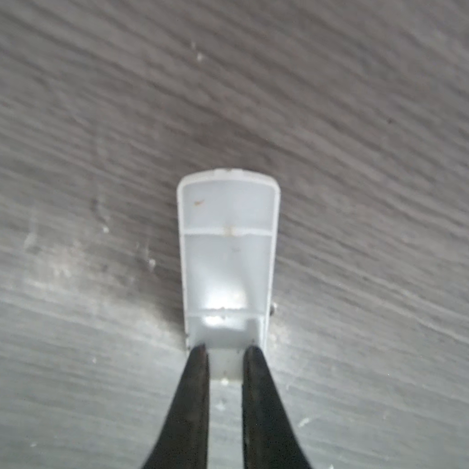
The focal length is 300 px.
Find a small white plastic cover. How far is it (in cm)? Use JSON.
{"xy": [226, 200], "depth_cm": 7.8}
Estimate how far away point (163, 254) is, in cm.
8.4
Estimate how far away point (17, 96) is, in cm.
6.7
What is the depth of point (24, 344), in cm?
9.1
